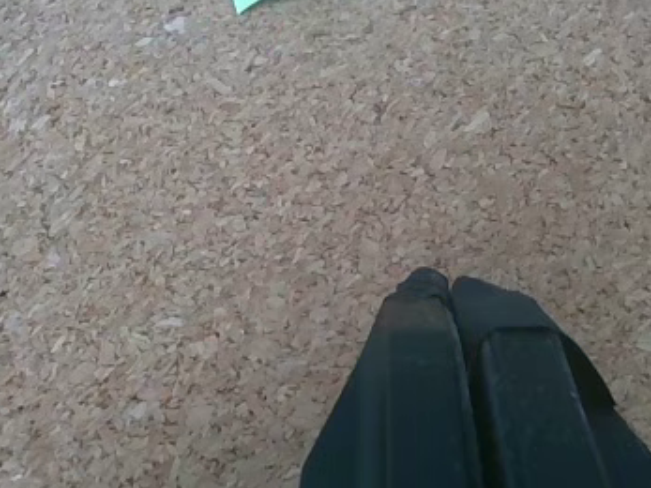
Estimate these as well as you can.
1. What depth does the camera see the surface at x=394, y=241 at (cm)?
approximately 11.4 centimetres
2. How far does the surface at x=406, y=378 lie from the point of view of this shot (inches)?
approximately 2.8 inches
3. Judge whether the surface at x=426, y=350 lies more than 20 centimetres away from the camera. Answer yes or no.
no
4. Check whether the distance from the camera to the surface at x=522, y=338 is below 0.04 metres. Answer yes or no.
no
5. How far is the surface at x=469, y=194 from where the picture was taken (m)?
approximately 0.116 metres
